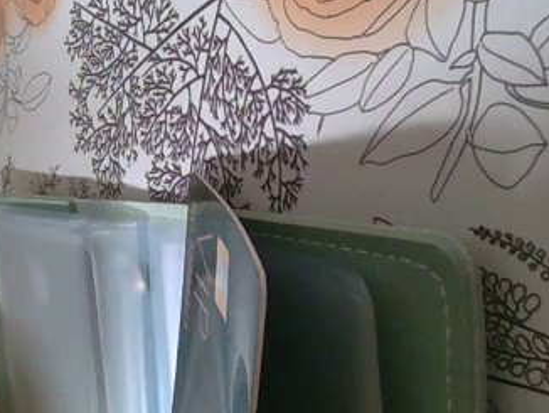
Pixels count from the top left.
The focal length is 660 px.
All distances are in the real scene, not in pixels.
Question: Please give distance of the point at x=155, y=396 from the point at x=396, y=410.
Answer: 0.066 m

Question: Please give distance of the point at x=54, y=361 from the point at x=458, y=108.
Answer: 0.131 m

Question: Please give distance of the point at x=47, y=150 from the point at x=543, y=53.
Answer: 0.132 m

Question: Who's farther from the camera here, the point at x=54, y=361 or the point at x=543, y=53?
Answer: Probably the point at x=54, y=361.

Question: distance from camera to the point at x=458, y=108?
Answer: About 0.082 m from the camera.

